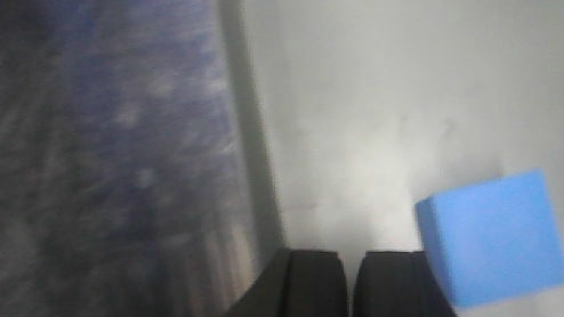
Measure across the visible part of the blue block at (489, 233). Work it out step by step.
True span ≈ 3.4 cm
Opposite edges: (477, 183), (506, 298)
Span in the image = √((506 − 477)² + (298 − 183)²) = 119 px
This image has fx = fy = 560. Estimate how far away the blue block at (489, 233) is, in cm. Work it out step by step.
Distance = focal length × true span ÷ span in the image = 560 × 3.4 ÷ 119 = 16.0 cm
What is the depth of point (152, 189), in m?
0.208
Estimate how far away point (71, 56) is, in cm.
21.5
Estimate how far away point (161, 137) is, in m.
0.210
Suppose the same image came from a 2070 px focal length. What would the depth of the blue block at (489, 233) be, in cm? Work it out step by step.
Distance = focal length × true span ÷ span in the image = 2070 × 3.4 ÷ 119 = 59.1 cm
